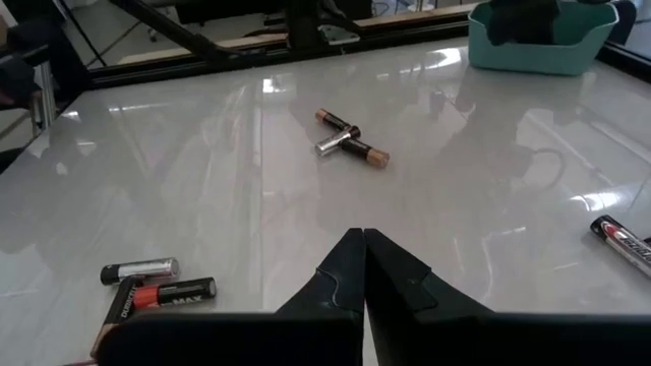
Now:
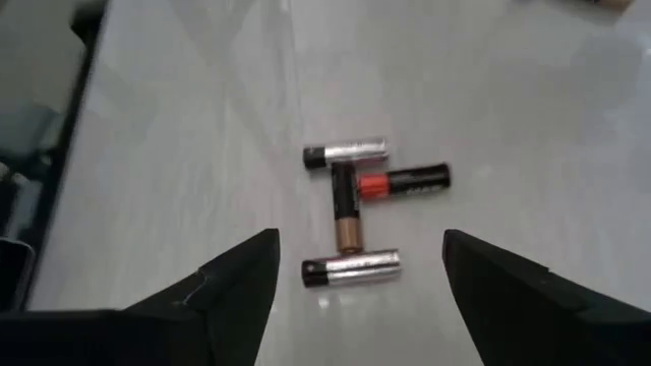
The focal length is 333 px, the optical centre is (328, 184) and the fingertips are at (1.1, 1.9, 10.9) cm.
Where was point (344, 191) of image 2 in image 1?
[120, 302]
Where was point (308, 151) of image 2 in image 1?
[106, 270]
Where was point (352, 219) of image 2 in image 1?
[114, 325]
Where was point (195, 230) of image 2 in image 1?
out of view
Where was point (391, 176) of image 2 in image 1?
[160, 288]
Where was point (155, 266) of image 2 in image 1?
out of view
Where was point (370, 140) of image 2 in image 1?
[158, 261]
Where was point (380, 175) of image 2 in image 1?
[153, 287]
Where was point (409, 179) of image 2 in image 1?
[174, 290]
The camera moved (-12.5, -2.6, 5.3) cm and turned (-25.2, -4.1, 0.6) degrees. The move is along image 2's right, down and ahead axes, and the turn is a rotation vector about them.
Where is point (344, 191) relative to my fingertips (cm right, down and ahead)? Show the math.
In image 1: (120, 302)
Lens distortion: small
With the camera's turn undone = (120, 302) rotated by (25.2, 4.1, -0.6) degrees = (162, 151)
Shift in x = 162 - 344 = -182 px
Pixels from centre = 162 - 328 = -166 px
Depth = (focal length × move right - pixels from centre × move ahead) / shift = (333 × (-12.5) - (-166) × 5.3) / (-182) = (-4162.5 - (-879.8)) / (-182) = -3282.7 / (-182) = 18.0 cm
Right of the camera = (x - centre x) × depth / focal length = (344 - 328) × 18.0 / 333 = 0.9 cm
Down from the camera = (y - centre y) × depth / focal length = (191 - 184) × 18.0 / 333 = 0.4 cm
From the fingertips = (right, down, depth) - fingertips = (0.9, 0.4, 18.0) - (1.1, 1.9, 10.9) = (-0.2, -1.5, 7.1) cm
If I closed now, would that point be between the fingertips? no
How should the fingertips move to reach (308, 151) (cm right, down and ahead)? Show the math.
In image 1: (106, 270)
Lens distortion: small
With the camera's turn undone = (106, 270) rotated by (25.2, 4.1, -0.6) degrees = (142, 123)
Shift in x = 142 - 308 = -166 px
Pixels from centre = 142 - 328 = -186 px
Depth = (focal length × move right - pixels from centre × move ahead) / shift = (333 × (-12.5) - (-186) × 5.3) / (-166) = (-4162.5 - (-985.8)) / (-166) = -3176.7 / (-166) = 19.1 cm
Right of the camera = (x - centre x) × depth / focal length = (308 - 328) × 19.1 / 333 = -1.1 cm
Down from the camera = (y - centre y) × depth / focal length = (151 - 184) × 19.1 / 333 = -1.9 cm
From the fingertips = (right, down, depth) - fingertips = (-1.1, -1.9, 19.1) - (1.1, 1.9, 10.9) = (-2.2, -3.8, 8.2) cm
If I closed now, would that point be between the fingertips? no
